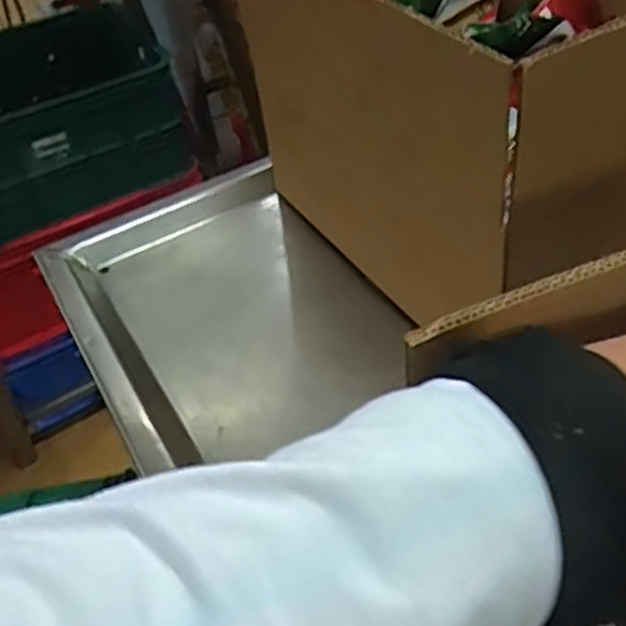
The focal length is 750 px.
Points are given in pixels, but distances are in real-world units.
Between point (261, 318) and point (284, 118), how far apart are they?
219 millimetres

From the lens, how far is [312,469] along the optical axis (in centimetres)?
20.3

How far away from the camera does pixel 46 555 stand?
7.33 inches

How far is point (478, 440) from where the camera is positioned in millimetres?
212

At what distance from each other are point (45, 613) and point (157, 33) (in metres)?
2.20

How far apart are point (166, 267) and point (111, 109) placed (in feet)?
1.95

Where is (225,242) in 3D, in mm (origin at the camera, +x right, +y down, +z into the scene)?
(-102, -83, 881)

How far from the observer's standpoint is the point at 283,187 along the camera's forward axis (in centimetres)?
91.7

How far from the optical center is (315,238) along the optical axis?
0.91 meters

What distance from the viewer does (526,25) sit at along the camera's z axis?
25.03 inches

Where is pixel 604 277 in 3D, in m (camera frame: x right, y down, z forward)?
(0.122, -0.015, 0.305)

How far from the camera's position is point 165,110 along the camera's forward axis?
1.41 meters

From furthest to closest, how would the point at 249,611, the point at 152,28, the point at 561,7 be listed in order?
the point at 152,28 > the point at 561,7 > the point at 249,611

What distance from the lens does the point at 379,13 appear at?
53.0 centimetres

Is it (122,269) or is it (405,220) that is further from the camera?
(122,269)

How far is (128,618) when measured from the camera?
17.4 cm

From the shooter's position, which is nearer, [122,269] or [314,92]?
[314,92]

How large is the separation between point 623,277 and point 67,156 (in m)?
1.22

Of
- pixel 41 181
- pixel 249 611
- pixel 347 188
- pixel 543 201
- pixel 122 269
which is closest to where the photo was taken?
pixel 249 611

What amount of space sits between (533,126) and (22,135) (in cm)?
103.5

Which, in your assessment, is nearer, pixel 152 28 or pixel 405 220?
pixel 405 220

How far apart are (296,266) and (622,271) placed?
0.57 m

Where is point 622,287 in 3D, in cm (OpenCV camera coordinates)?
(13.3, -1.1, 31.3)
